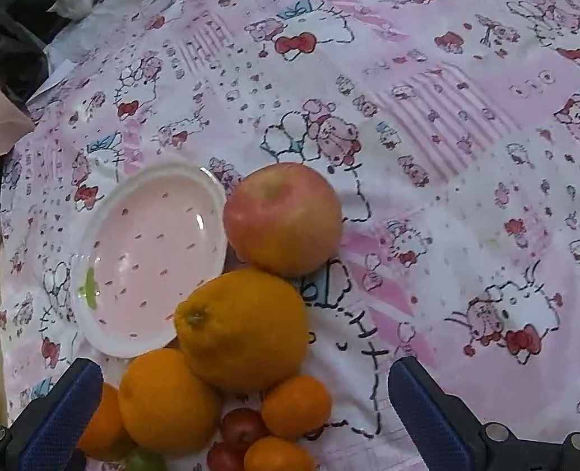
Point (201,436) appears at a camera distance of 0.202 m.
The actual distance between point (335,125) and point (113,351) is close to 0.280 m.
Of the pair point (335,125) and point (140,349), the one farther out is point (335,125).
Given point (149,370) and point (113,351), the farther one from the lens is point (113,351).
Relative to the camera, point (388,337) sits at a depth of 0.213 m.
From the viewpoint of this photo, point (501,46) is 0.251 m away.
